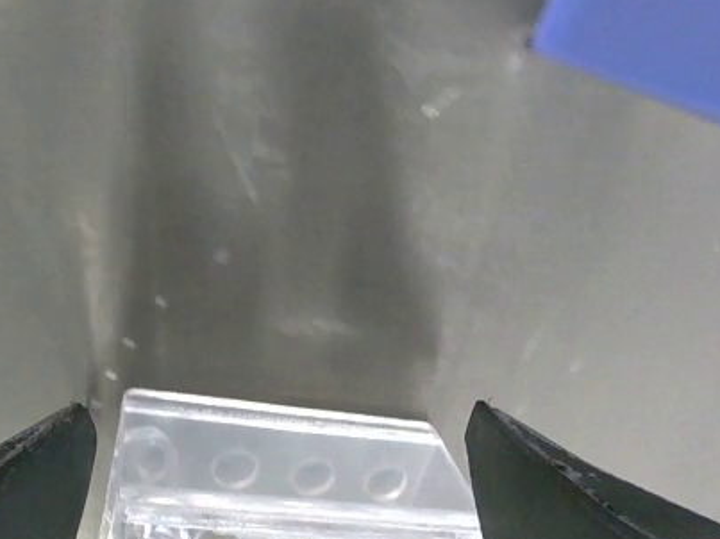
What distance is the spot at <161, 38> from the camera at? Round it.
=> 0.12 m
how far apart the spot at <692, 24> and the spot at <161, 38>
Round it.
=> 0.08 m
Tell me if the spot at <281, 502> is nearer to the camera than 0.08 m.
=> No
Compute the depth of the spot at <56, 56> in camera coordinates. Round it.
=> 0.12 m
Can you tell me which is farther away, the spot at <604, 522> or the spot at <690, 138>?
=> The spot at <690, 138>
